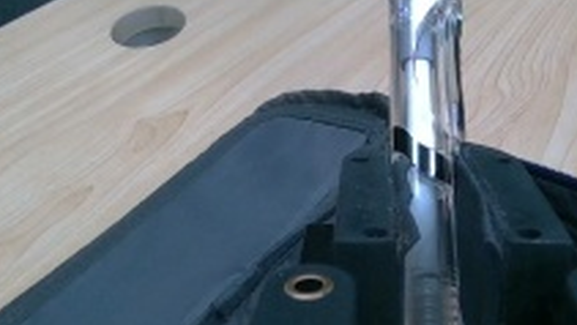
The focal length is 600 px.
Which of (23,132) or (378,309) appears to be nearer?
(378,309)

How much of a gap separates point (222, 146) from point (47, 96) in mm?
135

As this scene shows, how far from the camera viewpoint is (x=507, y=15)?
0.378 meters

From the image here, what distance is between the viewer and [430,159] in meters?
0.113

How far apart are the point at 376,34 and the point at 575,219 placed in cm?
19.3

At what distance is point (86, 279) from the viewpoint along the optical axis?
25.8 centimetres

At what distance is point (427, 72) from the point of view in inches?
4.78

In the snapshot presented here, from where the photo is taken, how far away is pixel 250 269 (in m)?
0.220

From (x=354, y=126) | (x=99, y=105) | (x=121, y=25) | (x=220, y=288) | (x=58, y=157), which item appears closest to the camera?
(x=220, y=288)

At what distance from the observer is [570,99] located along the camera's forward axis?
0.316m

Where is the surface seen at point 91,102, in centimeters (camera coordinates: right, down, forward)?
(-11.3, -3.5, 36.6)

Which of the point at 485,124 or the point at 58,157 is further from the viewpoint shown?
the point at 58,157

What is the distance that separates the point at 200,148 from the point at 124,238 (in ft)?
0.245

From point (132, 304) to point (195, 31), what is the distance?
219 millimetres

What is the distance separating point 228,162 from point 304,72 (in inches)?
3.91

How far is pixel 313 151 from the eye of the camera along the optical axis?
0.264 m

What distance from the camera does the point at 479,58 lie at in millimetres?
350

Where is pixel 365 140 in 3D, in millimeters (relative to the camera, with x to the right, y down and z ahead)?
(34, -9, 254)

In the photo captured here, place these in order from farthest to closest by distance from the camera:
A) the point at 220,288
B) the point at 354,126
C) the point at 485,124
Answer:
1. the point at 485,124
2. the point at 354,126
3. the point at 220,288

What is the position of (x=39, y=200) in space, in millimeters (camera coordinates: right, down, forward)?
(-123, 19, 316)

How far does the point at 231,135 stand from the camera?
30.7 cm

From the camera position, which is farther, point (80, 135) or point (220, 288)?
point (80, 135)

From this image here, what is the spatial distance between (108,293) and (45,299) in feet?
0.097
